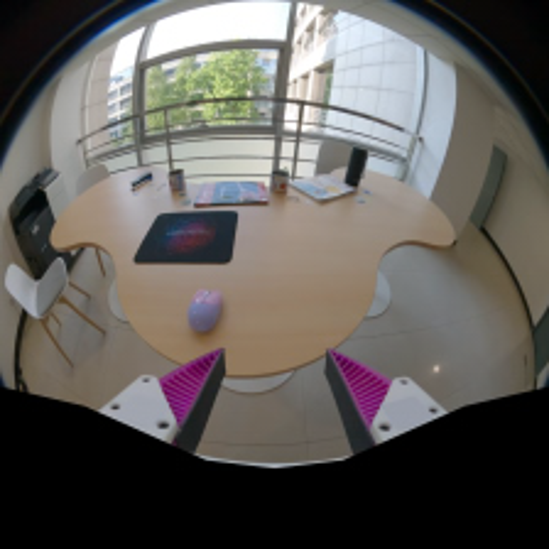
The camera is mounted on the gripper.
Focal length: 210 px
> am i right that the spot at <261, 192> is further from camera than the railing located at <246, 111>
no
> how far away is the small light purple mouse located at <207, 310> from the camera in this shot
40.1 centimeters
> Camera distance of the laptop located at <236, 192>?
80.0 centimeters
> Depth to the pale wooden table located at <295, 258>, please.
57.3 centimeters
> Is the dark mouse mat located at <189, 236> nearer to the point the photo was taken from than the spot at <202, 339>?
no
